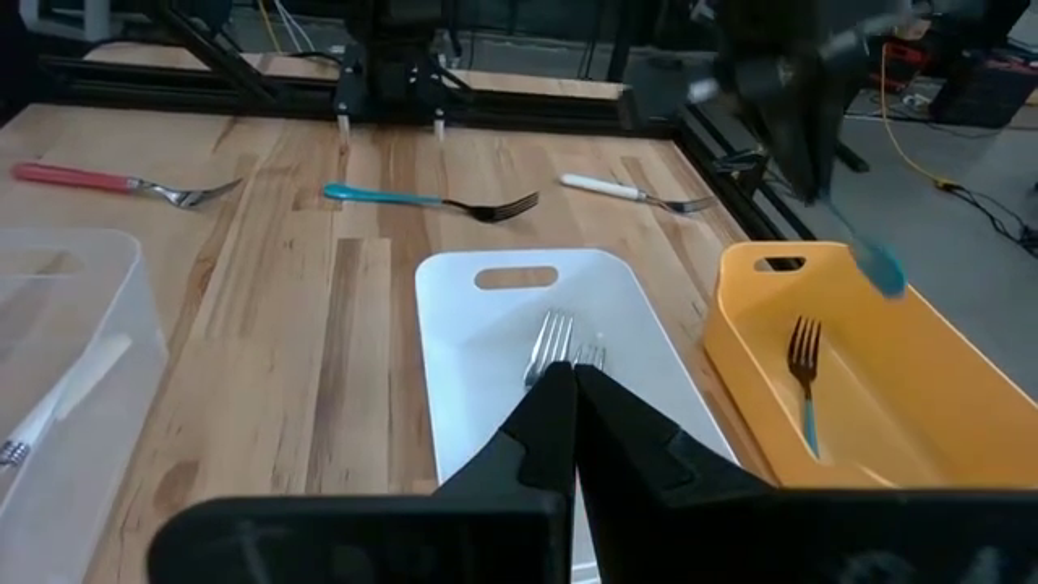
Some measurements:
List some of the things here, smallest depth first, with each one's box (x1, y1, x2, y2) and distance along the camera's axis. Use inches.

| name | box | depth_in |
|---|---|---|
| clear plastic container | [0, 229, 167, 584] | 13.2 |
| white cutting board | [415, 250, 736, 582] | 14.7 |
| yellow plastic bin | [704, 242, 1038, 488] | 14.9 |
| silver fork | [11, 162, 242, 208] | 17.5 |

